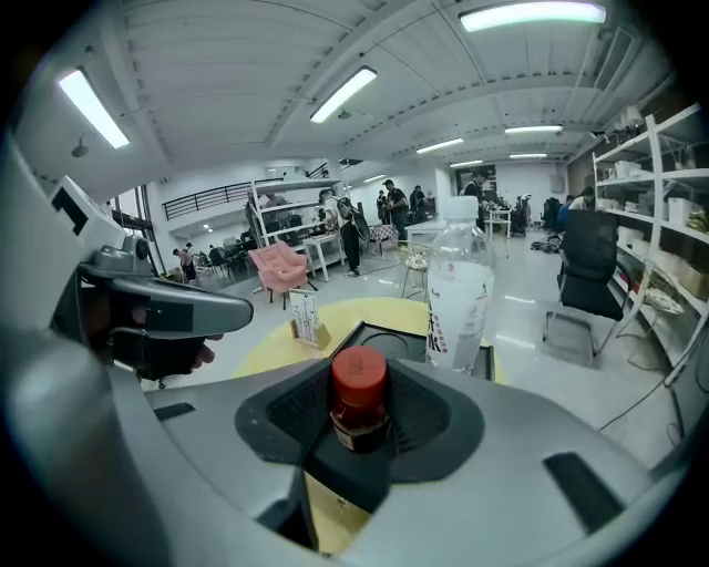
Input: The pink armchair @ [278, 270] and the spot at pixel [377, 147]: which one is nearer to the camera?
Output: The pink armchair @ [278, 270] is nearer.
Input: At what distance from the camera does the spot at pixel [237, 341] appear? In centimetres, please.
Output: About 175.1 cm from the camera.
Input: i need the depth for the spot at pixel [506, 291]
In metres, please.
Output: Roughly 1.615 m from the viewpoint.
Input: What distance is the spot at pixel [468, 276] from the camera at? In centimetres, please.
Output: 12.7 cm.
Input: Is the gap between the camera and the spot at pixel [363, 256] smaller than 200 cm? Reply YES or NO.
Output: NO
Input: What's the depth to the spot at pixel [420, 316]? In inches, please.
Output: 17.6 in or so.
